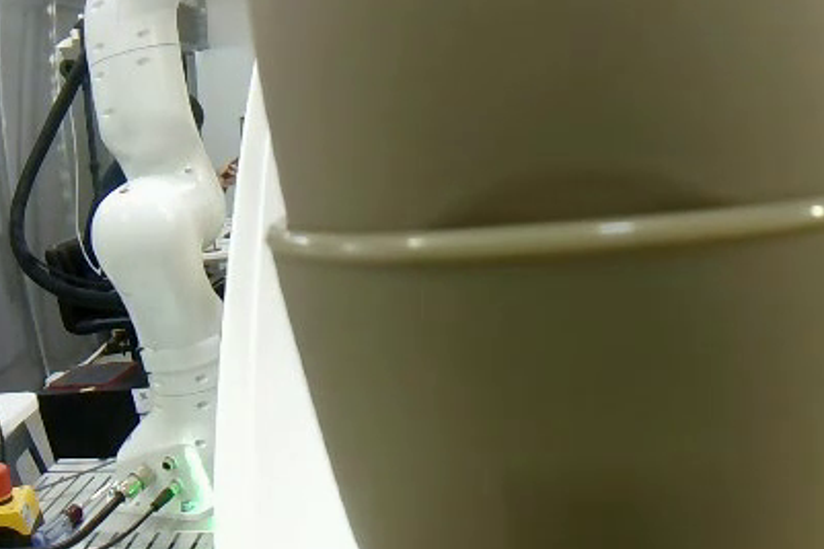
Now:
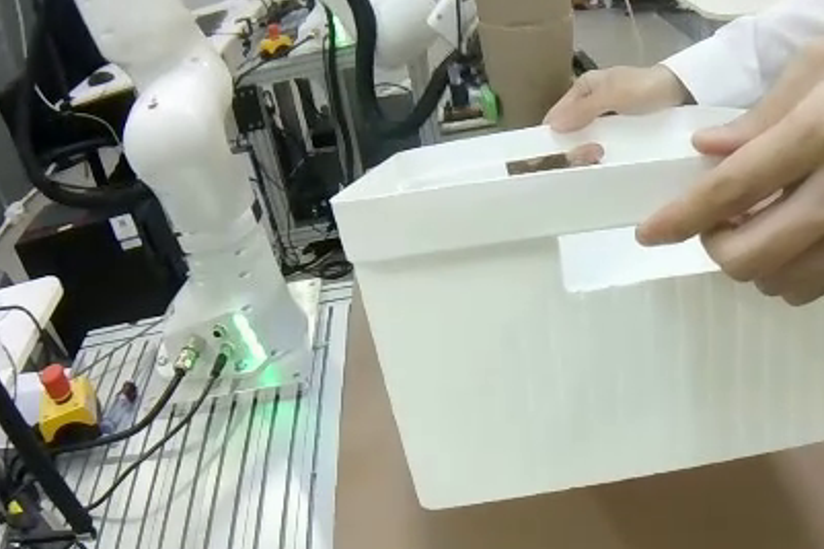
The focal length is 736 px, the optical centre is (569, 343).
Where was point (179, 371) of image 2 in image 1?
[119, 495]
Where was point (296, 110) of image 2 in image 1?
hidden
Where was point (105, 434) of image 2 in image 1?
[35, 547]
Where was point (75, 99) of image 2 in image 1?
hidden
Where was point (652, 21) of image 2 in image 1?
hidden
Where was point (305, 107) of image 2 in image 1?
hidden
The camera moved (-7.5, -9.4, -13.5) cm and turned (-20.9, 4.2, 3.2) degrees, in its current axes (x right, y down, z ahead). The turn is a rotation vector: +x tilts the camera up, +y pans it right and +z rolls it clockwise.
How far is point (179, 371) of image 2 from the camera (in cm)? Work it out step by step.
Same point in image 1: (119, 495)
Lens distortion: too large to triangulate
Depth by eye ≈ 83.7 cm
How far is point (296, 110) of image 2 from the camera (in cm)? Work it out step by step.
Same point in image 1: hidden, so can't triangulate
Depth by eye ≈ 244.4 cm
